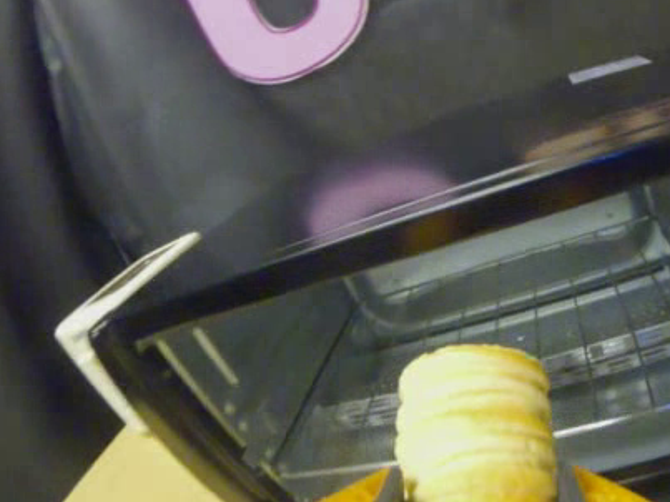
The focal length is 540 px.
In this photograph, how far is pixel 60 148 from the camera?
87.4 centimetres

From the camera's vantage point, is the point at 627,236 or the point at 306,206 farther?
the point at 627,236

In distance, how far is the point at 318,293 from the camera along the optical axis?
0.371 meters

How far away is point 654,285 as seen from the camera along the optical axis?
0.322 meters

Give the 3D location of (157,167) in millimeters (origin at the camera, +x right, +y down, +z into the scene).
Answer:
(-300, -154, 858)

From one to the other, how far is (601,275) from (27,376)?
781mm

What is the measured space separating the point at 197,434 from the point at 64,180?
793 mm

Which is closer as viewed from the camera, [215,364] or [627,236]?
[215,364]

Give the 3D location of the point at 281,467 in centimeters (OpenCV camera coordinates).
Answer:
(-3.4, 12.9, 26.7)

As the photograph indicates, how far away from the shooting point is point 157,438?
9.58 inches

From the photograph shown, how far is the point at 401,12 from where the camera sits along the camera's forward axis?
598mm

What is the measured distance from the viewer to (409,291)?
0.425 meters

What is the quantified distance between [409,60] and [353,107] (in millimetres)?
103

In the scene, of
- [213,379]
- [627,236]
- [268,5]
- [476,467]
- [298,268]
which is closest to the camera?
[476,467]

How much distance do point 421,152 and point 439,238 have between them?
112 millimetres

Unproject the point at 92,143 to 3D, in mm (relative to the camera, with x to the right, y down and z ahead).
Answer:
(-448, -213, 893)

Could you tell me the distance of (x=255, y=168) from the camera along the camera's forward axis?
791 millimetres

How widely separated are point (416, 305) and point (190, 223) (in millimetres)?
571

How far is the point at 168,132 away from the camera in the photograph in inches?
32.19

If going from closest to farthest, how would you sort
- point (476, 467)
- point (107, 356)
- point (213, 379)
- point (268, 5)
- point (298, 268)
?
point (476, 467) → point (298, 268) → point (107, 356) → point (213, 379) → point (268, 5)

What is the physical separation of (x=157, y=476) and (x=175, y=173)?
1.794 ft

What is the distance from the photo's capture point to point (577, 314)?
0.340m

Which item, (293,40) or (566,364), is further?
(293,40)
